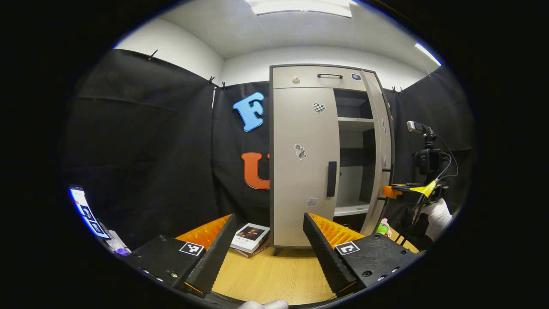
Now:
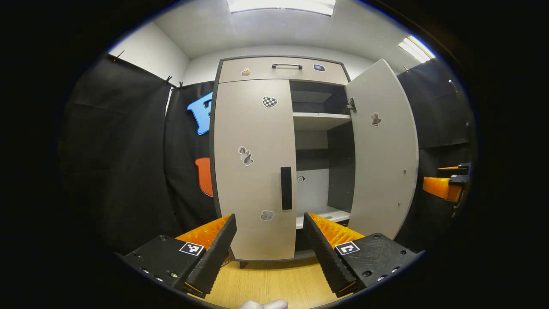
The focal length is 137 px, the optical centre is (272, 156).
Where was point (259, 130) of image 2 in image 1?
[311, 131]
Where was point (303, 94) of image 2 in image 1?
[344, 100]
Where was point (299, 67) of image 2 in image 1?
[340, 76]
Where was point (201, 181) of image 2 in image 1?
[246, 173]
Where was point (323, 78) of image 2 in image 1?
[360, 87]
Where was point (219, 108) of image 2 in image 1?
[276, 111]
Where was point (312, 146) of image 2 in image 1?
[351, 146]
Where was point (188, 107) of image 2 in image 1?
[234, 106]
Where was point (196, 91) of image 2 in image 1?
[240, 91]
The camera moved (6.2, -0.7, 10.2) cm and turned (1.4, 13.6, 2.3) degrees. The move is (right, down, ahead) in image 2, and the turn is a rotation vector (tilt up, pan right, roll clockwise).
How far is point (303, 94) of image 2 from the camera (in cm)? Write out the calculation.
Match in image 1: (344, 100)
Lens distortion: too large to triangulate
Depth ≈ 54.4 cm
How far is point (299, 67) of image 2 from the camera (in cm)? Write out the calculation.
Match in image 1: (340, 76)
Lens distortion: too large to triangulate
Depth ≈ 40.7 cm
